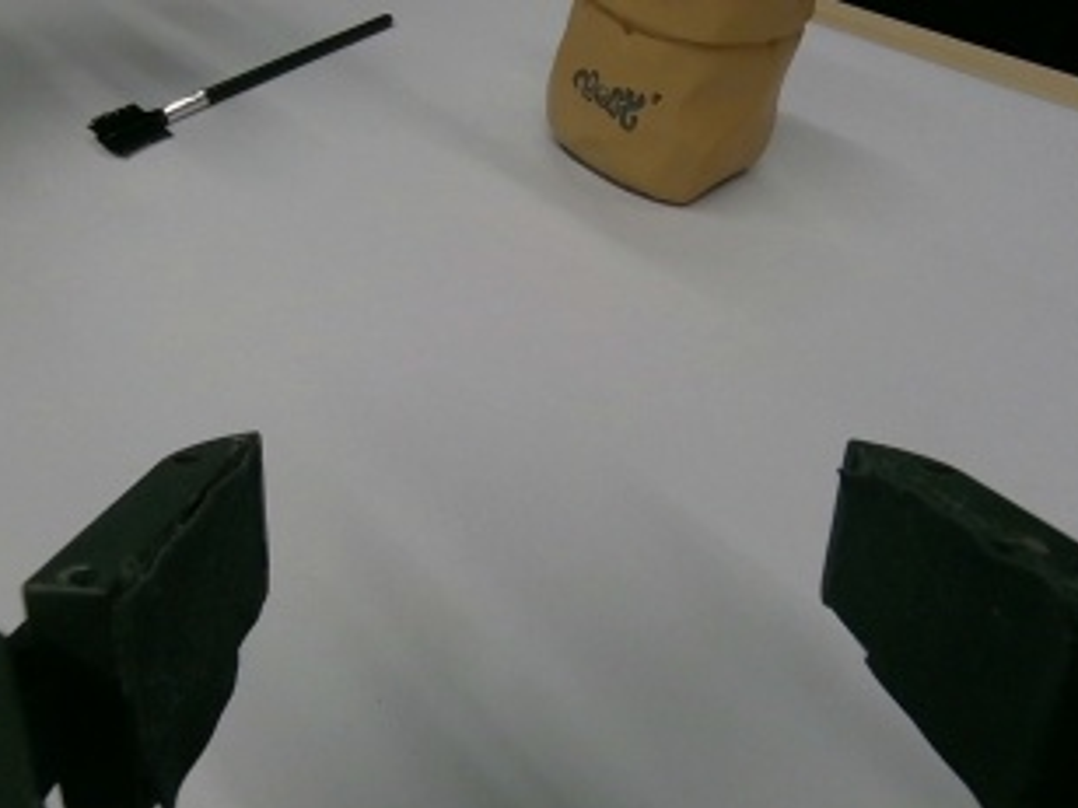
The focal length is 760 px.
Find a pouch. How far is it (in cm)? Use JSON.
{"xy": [677, 96], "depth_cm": 25.0}
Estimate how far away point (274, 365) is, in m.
0.224
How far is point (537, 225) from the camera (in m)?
0.269
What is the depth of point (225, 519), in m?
0.084
